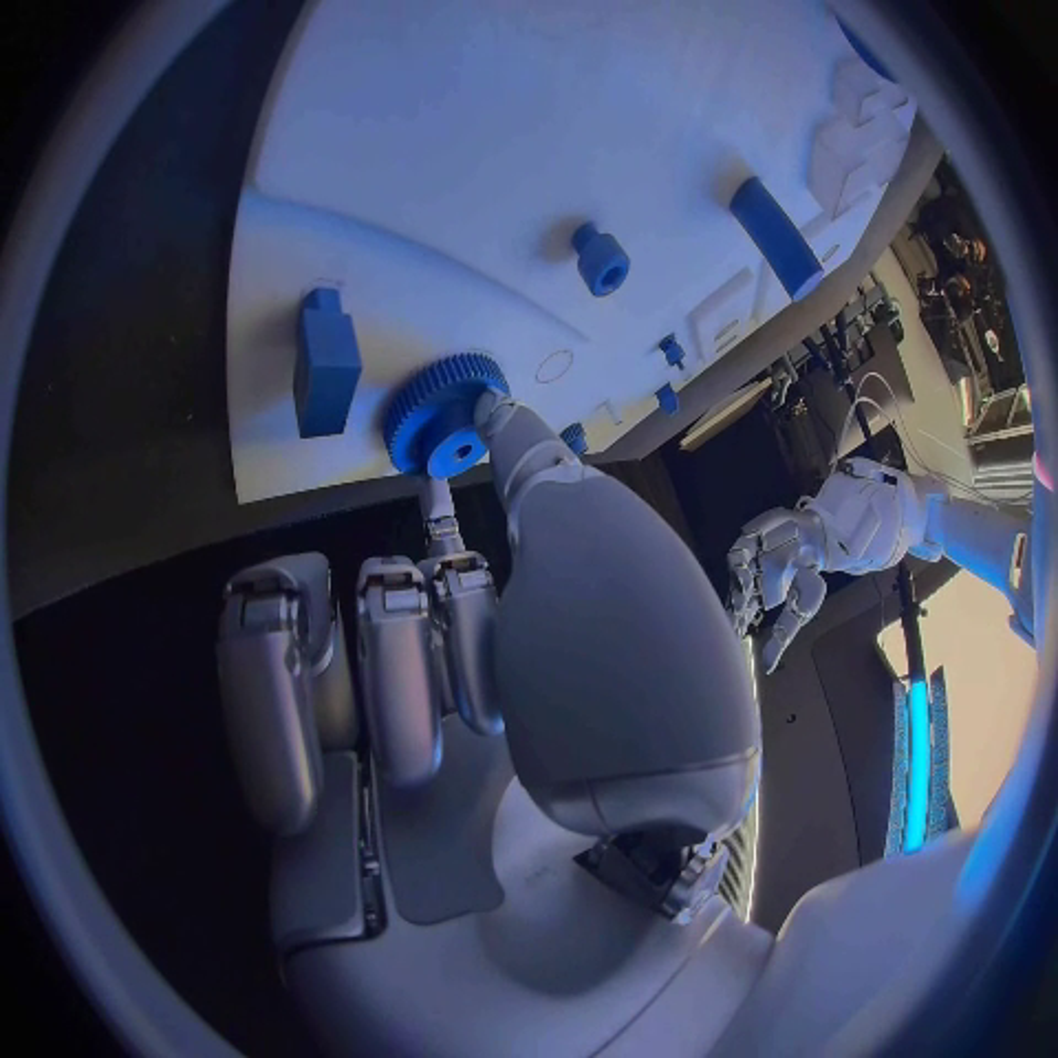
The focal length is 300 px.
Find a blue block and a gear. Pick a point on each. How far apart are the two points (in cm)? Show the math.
Blue block: pixel (329, 364), depth ≈ 5.4 cm
Gear: pixel (428, 428), depth ≈ 12.0 cm
Gap across the image ≈ 0.6 cm
Depth gap = 12.0 − 5.4 = 6.6 cm
Total distance = √(gap across the image² + depth gap²) = √(0.6² + 6.6²) = 6.6 cm
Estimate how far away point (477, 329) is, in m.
0.103
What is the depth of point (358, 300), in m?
0.067
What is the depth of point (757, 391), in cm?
116.4
